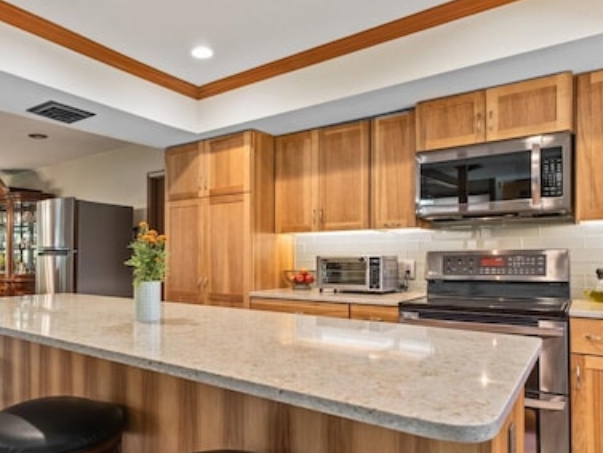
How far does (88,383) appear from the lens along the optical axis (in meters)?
1.69

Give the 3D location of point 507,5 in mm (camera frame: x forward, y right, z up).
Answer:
(2495, 967, 1059)

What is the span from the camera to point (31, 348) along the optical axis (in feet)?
6.46

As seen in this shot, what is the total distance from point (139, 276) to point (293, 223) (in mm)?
2116

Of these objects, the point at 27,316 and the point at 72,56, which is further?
the point at 72,56

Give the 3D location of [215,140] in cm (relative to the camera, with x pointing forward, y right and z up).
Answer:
(377, -72, 70)

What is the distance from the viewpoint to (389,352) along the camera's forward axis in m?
1.30

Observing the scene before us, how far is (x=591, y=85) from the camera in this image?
281cm

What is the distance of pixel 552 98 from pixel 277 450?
97.2 inches

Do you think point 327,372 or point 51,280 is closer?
point 327,372

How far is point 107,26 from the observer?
250cm

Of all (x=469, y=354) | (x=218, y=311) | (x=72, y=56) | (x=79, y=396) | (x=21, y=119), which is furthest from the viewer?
(x=21, y=119)

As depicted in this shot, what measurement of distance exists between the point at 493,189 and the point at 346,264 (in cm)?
104

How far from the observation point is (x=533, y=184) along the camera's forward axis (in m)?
2.84

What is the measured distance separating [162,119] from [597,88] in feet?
8.51

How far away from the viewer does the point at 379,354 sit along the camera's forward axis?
4.17ft

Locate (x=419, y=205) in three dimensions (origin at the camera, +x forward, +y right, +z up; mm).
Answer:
(3155, 726, 126)

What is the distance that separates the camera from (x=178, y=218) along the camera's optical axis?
3.96 meters

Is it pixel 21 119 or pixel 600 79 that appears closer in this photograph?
pixel 600 79

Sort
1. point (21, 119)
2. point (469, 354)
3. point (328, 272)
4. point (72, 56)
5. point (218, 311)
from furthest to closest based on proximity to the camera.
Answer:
point (21, 119), point (328, 272), point (72, 56), point (218, 311), point (469, 354)

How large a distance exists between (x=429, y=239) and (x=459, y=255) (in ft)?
1.26

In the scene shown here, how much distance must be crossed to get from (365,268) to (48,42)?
243cm

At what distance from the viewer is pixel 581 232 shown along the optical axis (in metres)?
3.05
